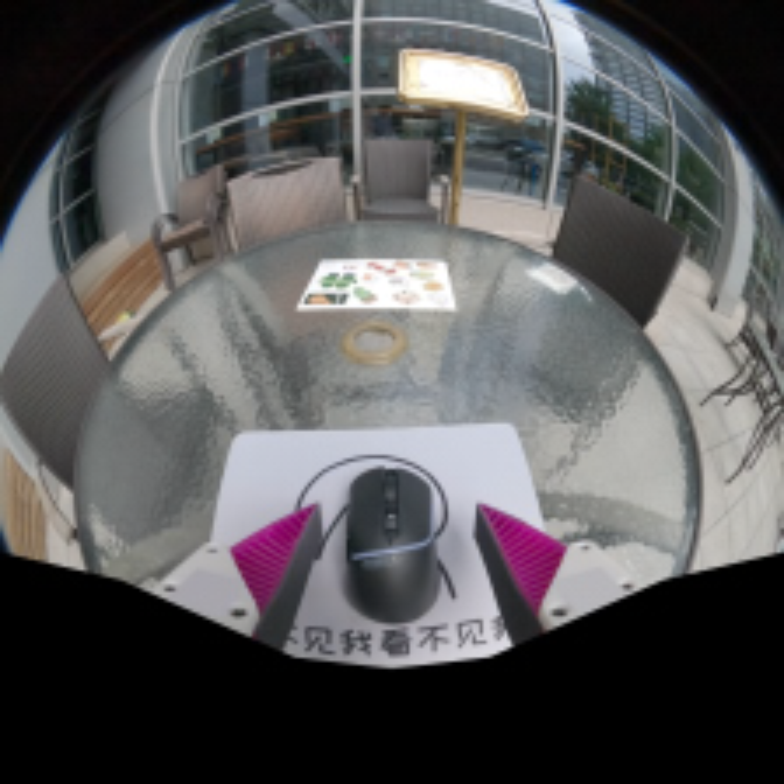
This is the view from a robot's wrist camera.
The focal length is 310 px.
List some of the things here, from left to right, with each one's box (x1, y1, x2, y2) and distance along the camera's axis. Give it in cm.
1. wicker chair: [150, 164, 228, 290]; 203.8 cm
2. white mouse pad: [214, 424, 542, 668]; 23.8 cm
3. wicker chair: [228, 158, 346, 252]; 102.9 cm
4. white printed sheet: [298, 259, 455, 312]; 43.6 cm
5. black computer mouse: [346, 469, 441, 623]; 15.5 cm
6. wicker chair: [354, 140, 448, 224]; 192.4 cm

